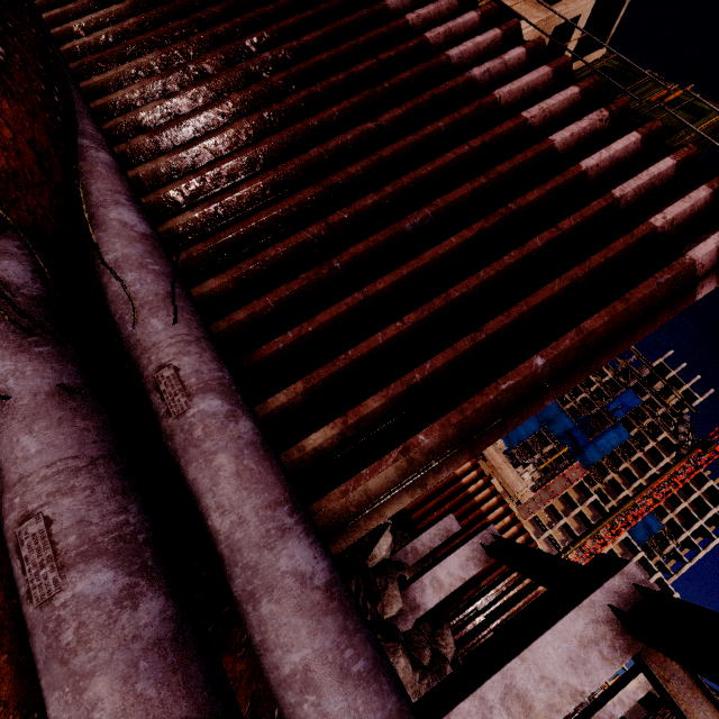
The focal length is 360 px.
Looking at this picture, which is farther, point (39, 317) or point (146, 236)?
point (146, 236)

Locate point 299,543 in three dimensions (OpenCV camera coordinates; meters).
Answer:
(-0.39, 1.19, 2.32)

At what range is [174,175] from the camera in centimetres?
451

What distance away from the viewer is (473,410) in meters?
3.20

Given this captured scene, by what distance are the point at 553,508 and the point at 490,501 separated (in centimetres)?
6867

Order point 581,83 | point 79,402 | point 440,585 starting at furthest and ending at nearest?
point 440,585 → point 581,83 → point 79,402

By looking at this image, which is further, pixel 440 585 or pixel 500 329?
pixel 440 585

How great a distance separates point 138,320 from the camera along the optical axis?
2.84 m

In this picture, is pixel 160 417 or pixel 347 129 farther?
pixel 347 129

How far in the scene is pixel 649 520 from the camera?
7206 cm

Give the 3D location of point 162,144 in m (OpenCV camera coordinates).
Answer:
(-2.55, -2.79, 4.66)

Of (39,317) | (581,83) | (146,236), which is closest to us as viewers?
(39,317)

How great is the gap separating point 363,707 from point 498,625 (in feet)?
59.6

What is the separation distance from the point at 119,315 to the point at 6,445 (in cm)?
129

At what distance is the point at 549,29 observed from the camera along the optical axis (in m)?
20.9

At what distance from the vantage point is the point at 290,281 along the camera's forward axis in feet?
12.3

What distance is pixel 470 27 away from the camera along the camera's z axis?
520 cm

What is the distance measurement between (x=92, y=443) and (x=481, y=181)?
4.36m

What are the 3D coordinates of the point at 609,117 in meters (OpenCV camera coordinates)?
(3.07, -2.97, 4.41)

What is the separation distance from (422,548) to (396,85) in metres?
13.3

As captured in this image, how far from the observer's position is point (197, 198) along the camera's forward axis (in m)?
4.37

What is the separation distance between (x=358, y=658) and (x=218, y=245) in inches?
153

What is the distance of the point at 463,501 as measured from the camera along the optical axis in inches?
700
